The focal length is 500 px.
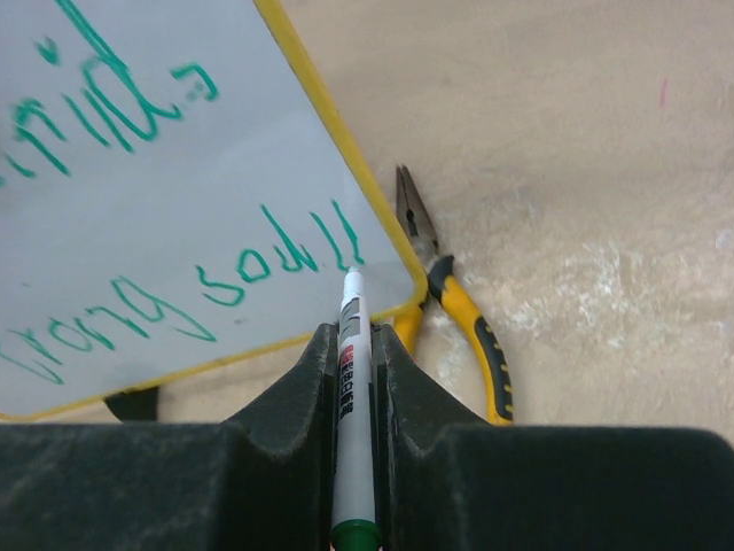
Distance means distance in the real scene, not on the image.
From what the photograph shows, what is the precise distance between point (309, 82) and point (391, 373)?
0.107 m

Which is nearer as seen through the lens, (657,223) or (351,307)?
(351,307)

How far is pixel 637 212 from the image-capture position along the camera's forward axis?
0.248m

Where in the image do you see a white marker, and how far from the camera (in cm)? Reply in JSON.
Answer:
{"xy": [353, 379], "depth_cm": 12.0}

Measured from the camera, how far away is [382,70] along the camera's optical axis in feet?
1.115

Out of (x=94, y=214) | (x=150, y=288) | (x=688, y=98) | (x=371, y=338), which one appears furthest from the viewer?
(x=688, y=98)

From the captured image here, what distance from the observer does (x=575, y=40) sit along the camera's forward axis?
0.970ft

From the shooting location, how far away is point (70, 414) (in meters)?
0.332

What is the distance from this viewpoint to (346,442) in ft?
0.329

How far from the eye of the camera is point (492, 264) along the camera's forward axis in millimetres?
265

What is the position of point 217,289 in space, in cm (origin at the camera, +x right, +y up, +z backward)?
(-7.2, -0.7, -23.9)

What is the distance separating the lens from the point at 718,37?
26.5 centimetres

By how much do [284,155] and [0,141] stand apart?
0.101 meters

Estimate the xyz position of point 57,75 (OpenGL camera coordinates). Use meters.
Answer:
(-0.101, 0.065, -0.160)

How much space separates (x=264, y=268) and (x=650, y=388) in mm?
182

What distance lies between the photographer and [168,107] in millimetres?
170

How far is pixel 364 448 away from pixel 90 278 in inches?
7.25

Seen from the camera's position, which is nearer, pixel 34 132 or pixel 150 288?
pixel 34 132
